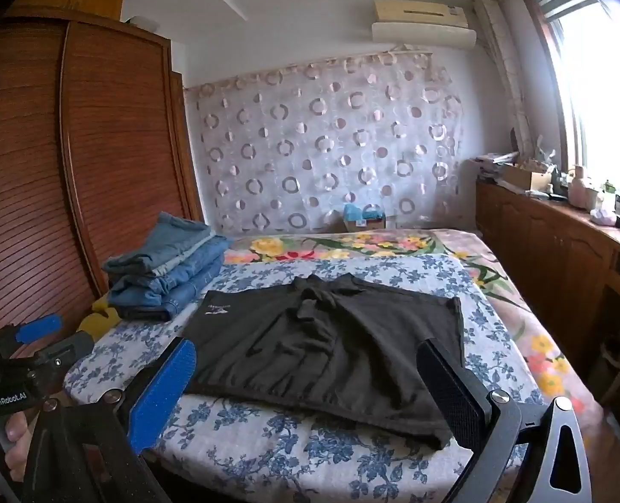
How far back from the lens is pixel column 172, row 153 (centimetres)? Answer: 114
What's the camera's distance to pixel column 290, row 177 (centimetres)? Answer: 198
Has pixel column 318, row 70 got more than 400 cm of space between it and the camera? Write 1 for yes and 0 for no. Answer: 0
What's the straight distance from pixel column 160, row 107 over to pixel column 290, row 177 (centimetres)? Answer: 113
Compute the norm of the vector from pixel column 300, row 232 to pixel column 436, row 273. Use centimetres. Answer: 176
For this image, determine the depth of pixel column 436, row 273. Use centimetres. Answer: 39
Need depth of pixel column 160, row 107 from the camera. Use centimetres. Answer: 103
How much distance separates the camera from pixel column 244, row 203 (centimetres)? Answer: 211
